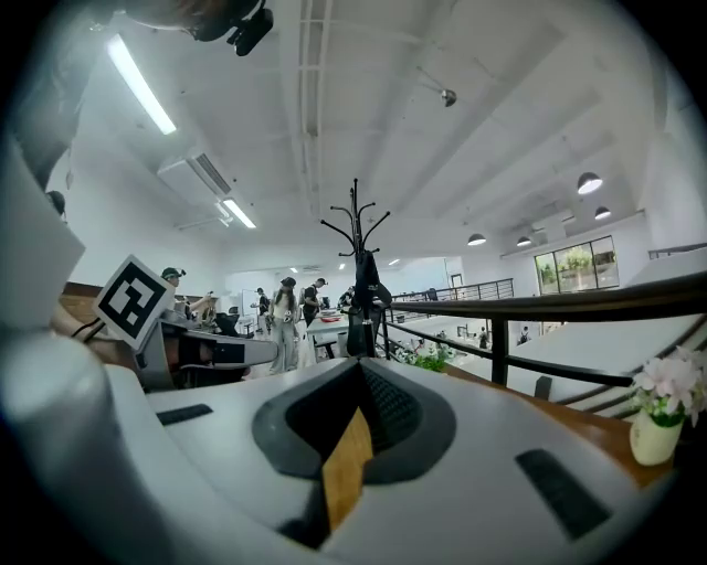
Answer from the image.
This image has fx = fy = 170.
### From the camera's point of view, which is nearer: the point at (478, 238) or the point at (316, 150)?
The point at (316, 150).

### From the camera's point of view, which is nearer: the point at (246, 185) or the point at (421, 278)?
The point at (246, 185).

### What is the distance between the point at (478, 238) and the point at (309, 278), measured point to point (feet)? Round it.
15 ft.

### From this vantage point, how far off is the point at (309, 278) (feet)? Round it.
15 ft.

### distance from camera to the point at (379, 230) (feet)? Round it.
14 ft.

### distance from camera to the point at (335, 251) (feet)? Round it.
15 ft.

### Could you tell me how far apart the point at (335, 251) and the point at (379, 230) really are (feet)? Round it.
4 ft.

